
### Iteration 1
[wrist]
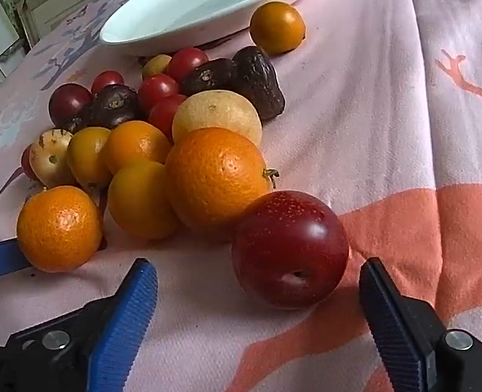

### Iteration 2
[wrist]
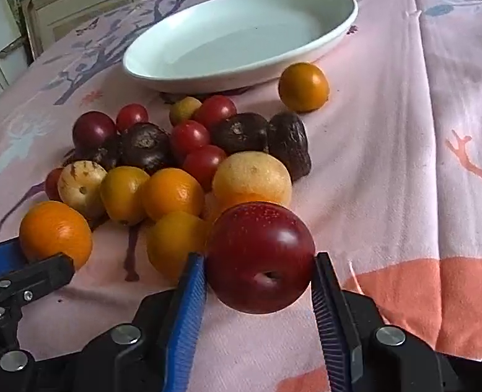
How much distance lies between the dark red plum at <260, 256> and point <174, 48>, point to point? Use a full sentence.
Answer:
Point <174, 48> lies at a distance from the dark red plum at <260, 256> of about 38.1 centimeters.
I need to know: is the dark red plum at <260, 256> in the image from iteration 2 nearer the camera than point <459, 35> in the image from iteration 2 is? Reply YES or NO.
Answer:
YES
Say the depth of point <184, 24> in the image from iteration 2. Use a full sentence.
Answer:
Seen from the camera, point <184, 24> in the image from iteration 2 lies at a depth of 45.4 centimeters.
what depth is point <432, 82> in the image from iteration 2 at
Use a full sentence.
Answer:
From the lens, point <432, 82> in the image from iteration 2 is about 26.2 centimeters away.
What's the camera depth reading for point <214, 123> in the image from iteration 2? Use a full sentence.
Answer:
Point <214, 123> in the image from iteration 2 lies at roughly 27.5 centimeters from the camera.
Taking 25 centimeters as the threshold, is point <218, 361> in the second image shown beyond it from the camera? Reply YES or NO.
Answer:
NO
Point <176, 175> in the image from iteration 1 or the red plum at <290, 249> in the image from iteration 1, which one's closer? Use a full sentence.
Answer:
Of point <176, 175> in the image from iteration 1 and the red plum at <290, 249> in the image from iteration 1, the one nearer the lens is the red plum at <290, 249> in the image from iteration 1.
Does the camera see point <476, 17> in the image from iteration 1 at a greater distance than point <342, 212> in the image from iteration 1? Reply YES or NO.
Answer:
YES
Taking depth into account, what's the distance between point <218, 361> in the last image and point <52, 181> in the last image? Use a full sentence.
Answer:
The distance of point <218, 361> in the last image from point <52, 181> in the last image is about 19.2 centimeters.
